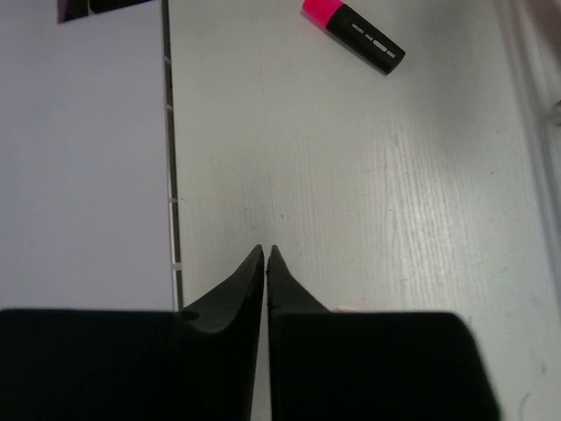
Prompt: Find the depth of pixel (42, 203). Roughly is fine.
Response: 14 in

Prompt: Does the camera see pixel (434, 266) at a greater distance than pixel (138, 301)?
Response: no

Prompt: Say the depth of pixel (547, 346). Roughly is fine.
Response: 10 in

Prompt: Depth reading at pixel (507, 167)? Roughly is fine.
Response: 11 in

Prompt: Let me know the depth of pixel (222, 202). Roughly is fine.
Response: 13 in

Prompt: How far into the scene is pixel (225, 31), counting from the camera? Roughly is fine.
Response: 14 in

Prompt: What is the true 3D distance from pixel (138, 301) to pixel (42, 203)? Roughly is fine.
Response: 6 in

